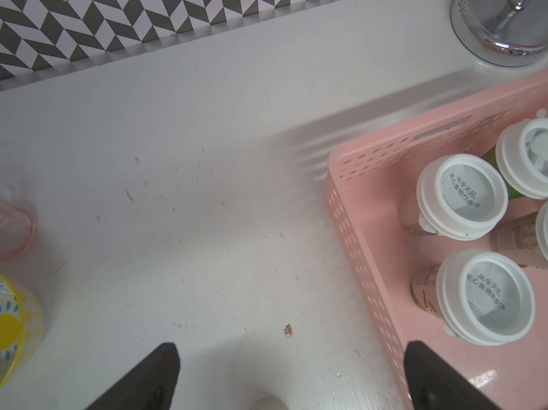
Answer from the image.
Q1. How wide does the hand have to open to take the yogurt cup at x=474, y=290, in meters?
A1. 0.076 meters

